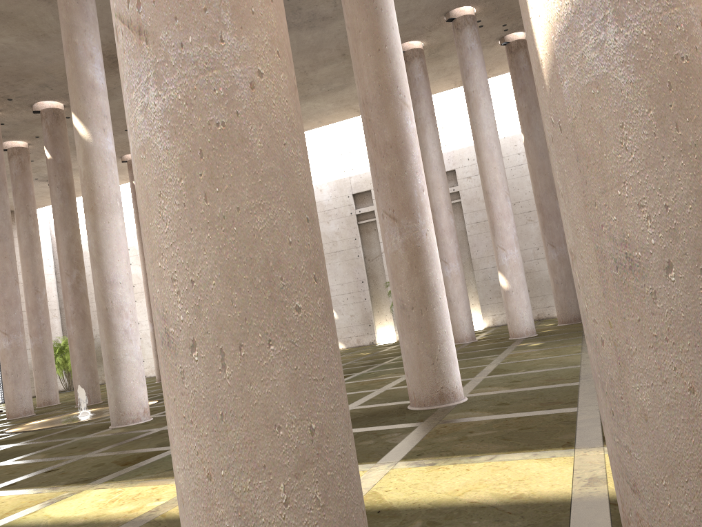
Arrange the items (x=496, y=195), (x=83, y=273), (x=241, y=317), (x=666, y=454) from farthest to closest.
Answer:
1. (x=83, y=273)
2. (x=496, y=195)
3. (x=666, y=454)
4. (x=241, y=317)

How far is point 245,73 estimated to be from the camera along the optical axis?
100 inches

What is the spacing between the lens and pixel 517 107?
2210cm

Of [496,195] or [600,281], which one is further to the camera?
[496,195]

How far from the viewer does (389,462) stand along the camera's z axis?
5.95 metres

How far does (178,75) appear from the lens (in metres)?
2.49

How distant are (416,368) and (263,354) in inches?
259

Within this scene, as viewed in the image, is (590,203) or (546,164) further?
(546,164)

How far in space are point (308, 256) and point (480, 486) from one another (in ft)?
9.82

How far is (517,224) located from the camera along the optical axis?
88.5 ft

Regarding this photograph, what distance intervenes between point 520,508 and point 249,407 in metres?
2.57

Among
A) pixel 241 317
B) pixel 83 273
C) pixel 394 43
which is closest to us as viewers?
pixel 241 317

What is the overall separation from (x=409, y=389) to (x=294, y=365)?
673 cm

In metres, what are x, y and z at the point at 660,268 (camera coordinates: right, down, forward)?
(1.30, 0.02, 2.56)

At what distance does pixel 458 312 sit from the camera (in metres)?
20.4

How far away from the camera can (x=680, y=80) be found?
8.49ft

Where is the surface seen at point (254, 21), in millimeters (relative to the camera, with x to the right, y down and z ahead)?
(-414, -1035, 2612)

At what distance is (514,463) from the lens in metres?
5.20

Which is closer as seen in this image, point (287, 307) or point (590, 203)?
point (287, 307)

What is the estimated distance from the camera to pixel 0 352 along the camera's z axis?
20012 millimetres

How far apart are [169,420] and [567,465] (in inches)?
140

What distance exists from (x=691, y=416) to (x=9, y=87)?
2208 cm

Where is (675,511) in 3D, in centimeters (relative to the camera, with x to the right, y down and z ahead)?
(136, 104, 255)
